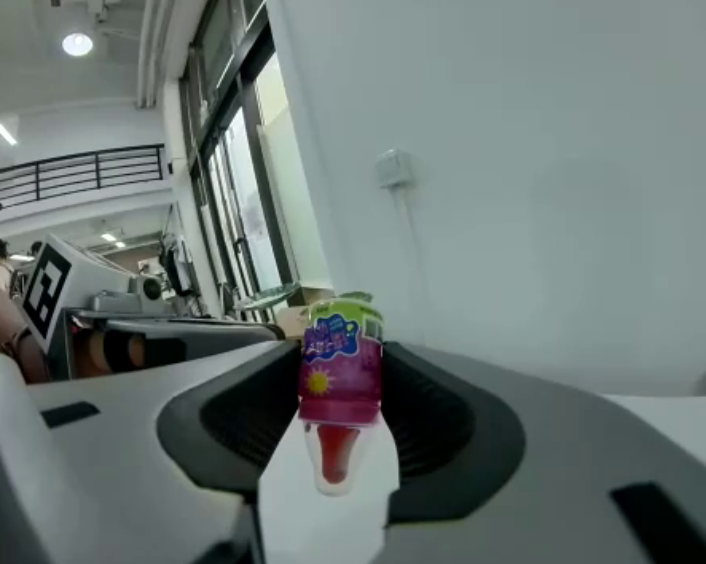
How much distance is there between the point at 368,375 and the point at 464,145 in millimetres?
546

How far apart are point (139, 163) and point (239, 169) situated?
3563 millimetres

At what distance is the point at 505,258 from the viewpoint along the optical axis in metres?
0.492

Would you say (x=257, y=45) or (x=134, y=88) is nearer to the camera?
(x=257, y=45)

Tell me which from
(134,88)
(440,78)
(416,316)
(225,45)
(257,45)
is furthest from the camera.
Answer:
(134,88)

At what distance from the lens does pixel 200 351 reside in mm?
119

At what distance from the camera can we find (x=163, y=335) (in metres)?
0.110

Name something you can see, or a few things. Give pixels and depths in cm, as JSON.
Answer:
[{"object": "small jelly cup", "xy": [340, 387], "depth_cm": 9.4}]

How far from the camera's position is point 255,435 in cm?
7.7

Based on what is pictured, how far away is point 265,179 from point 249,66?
0.972m

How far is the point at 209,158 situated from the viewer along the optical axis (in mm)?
2556

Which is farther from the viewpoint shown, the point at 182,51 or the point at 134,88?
the point at 134,88

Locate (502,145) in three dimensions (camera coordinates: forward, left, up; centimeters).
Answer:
(39.9, -31.7, 26.6)

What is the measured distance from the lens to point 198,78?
7.481ft

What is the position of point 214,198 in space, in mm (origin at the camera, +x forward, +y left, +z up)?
(2777, 1864, 1056)

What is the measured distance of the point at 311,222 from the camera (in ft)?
4.902

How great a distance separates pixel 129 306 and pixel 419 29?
2.444 ft

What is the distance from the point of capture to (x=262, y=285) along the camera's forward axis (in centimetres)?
239.1
